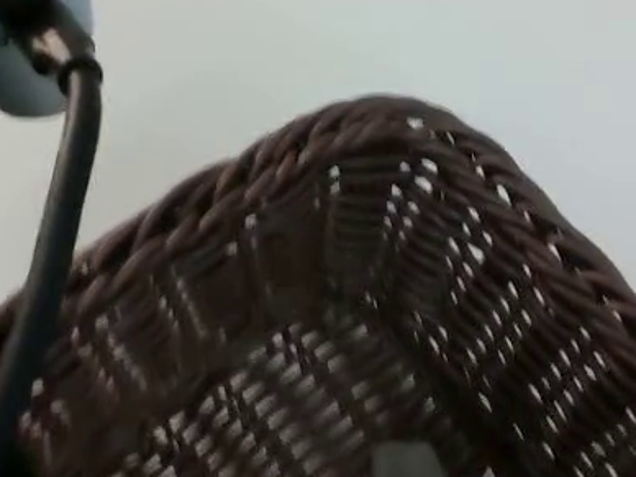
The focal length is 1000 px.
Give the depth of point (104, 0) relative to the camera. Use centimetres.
Looks like 51.1 centimetres.

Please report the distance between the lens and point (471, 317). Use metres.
That's 0.350 metres.

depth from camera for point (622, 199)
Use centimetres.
I'd estimate 44.8 centimetres.

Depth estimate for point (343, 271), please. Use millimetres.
Point (343, 271) sits about 374 millimetres away.

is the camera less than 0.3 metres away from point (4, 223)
nope

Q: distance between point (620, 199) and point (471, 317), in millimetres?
About 133 millimetres.

